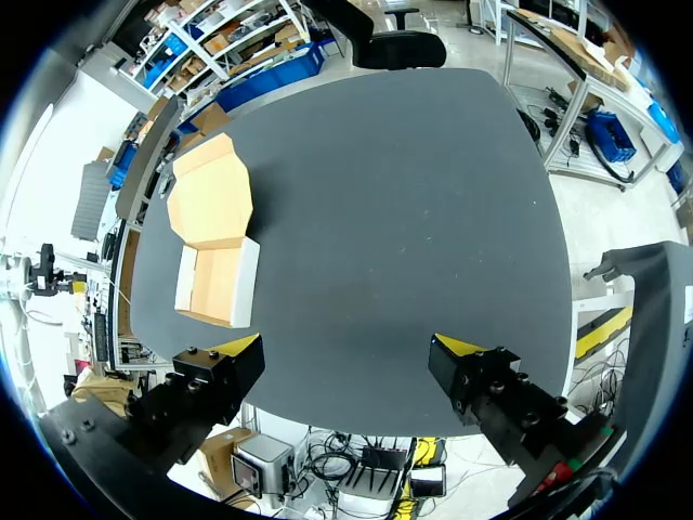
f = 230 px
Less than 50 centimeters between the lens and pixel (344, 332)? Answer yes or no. Yes
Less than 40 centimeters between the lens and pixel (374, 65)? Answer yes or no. No
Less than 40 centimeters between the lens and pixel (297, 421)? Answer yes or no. Yes
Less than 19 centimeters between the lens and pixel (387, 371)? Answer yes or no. No
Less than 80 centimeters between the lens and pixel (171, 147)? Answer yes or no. No
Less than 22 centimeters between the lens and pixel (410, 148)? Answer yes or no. No
